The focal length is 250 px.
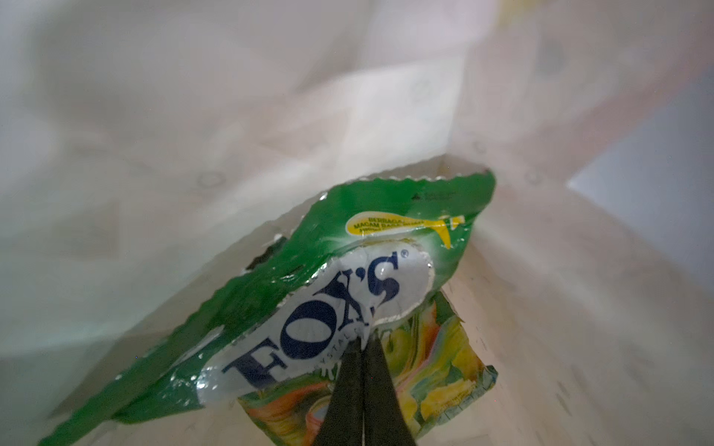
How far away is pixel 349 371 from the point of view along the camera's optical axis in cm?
7.4

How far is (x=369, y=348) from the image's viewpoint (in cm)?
8.4

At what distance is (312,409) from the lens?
0.100 m

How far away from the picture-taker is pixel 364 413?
0.223ft

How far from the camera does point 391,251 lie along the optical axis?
82 mm

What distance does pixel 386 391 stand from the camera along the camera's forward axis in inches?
2.64

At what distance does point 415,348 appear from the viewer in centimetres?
11.4

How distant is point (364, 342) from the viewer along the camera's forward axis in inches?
3.39

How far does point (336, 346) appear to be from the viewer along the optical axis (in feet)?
0.295

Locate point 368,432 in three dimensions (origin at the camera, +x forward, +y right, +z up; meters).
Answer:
(0.058, 0.002, -0.048)

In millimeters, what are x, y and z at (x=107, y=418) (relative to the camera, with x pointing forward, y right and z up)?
(64, -65, -50)
